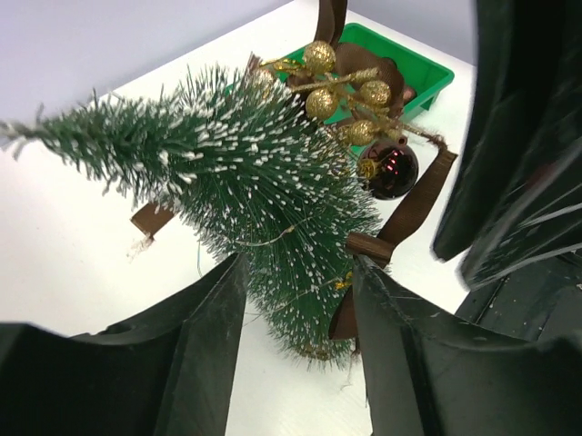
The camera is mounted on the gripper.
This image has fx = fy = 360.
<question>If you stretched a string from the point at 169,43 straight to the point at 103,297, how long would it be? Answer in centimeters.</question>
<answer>I'd say 53.4 centimeters.</answer>
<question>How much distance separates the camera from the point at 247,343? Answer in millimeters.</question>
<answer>It's roughly 418 millimeters from the lens.</answer>
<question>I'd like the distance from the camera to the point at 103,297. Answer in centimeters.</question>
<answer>The camera is 44.7 centimeters from the point at 103,297.</answer>
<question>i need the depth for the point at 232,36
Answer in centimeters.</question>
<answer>About 79.7 centimeters.</answer>
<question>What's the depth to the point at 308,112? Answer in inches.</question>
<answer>Its depth is about 6.2 inches.</answer>
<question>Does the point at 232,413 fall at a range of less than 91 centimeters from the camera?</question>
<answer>Yes</answer>
